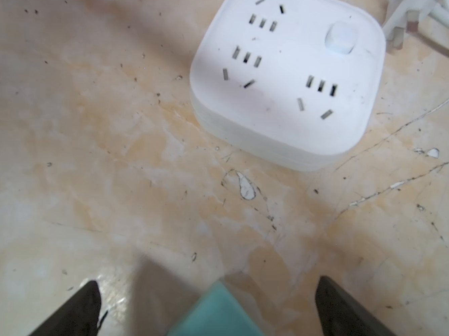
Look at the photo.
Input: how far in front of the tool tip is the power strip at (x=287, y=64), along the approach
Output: 73 millimeters
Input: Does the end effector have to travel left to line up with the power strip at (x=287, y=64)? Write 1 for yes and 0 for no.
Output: 0
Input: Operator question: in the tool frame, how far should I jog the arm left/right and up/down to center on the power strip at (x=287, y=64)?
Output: right 45 millimeters and up 79 millimeters
